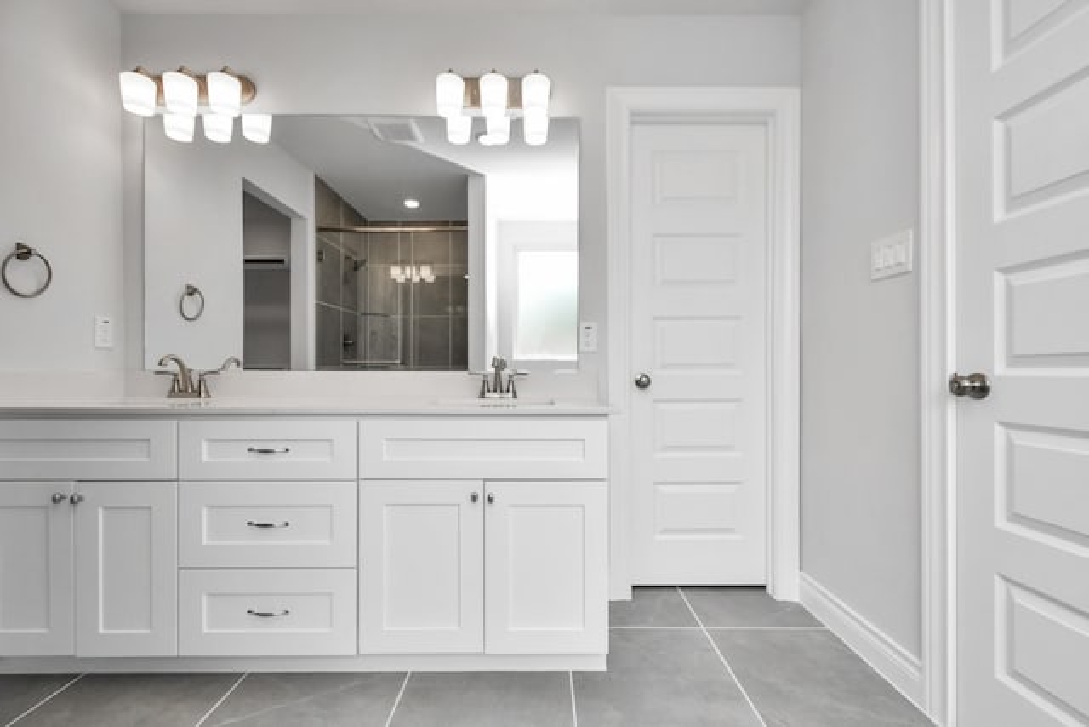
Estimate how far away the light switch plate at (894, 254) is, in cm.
169.2
